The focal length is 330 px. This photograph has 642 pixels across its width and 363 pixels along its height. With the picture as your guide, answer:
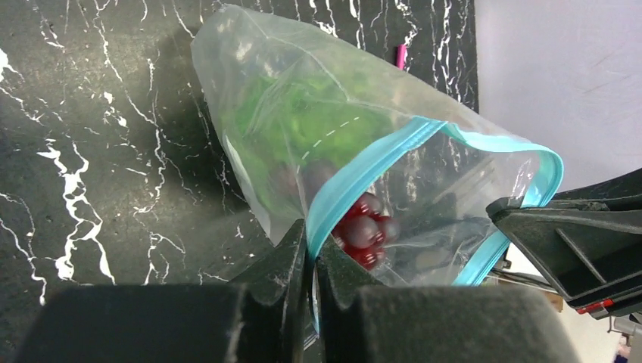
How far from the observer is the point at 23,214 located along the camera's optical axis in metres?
0.25

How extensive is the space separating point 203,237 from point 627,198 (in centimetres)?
34.5

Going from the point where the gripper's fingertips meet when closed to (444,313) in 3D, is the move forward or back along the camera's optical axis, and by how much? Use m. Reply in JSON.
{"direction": "back", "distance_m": 0.118}

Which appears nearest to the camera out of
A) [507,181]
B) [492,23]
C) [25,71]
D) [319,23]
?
[507,181]

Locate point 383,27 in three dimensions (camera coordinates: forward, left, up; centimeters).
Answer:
(47.2, -9.9, 22.8)

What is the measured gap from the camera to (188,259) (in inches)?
13.27

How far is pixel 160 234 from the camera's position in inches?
12.40

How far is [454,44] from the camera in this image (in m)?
0.60

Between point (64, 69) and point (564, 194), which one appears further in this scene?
point (64, 69)

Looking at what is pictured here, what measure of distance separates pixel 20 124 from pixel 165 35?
13.2cm

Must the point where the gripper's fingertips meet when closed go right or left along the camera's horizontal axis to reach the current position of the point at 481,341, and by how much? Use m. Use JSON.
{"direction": "right", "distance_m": 0.017}

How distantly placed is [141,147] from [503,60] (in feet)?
2.28

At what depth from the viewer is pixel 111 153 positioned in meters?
0.28

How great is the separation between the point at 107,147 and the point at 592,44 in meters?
0.74

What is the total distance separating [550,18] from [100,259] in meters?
0.78

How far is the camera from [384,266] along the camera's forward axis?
19.5 centimetres

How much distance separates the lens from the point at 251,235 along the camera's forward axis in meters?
0.38

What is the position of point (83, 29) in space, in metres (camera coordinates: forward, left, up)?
(0.253, 0.181, 0.122)

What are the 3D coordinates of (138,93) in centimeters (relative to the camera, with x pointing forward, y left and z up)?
(28.4, 15.5, 8.0)

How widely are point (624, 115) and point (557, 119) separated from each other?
0.318 feet

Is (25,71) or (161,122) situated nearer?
(25,71)

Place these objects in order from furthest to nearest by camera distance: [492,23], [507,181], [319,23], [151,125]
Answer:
[492,23] → [319,23] → [151,125] → [507,181]

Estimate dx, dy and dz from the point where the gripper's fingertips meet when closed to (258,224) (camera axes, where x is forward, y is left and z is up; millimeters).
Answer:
(239, 65, -29)

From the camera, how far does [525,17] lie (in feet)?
2.00

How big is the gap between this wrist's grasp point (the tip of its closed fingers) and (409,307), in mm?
118

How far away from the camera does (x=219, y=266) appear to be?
1.191ft
